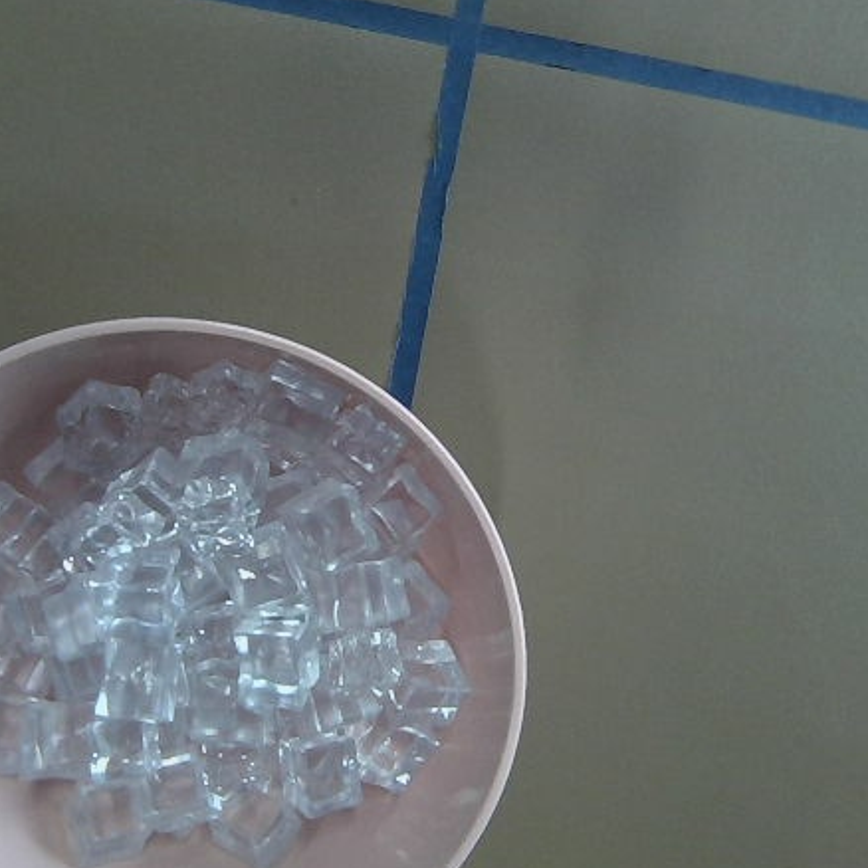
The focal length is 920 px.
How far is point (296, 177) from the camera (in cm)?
33.4
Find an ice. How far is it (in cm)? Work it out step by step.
Location: (324, 771)
Edge pixels: (283, 781), (360, 772)
Apparent size = √((360 - 283)² + (781 - 772)²) = 78 px
Physical size ≈ 2.6 cm
Distance from the camera = focal length · physical size / apparent size = 920 · 2.6 / 78 = 30.7 cm
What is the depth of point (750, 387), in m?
0.352
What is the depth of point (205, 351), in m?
0.272
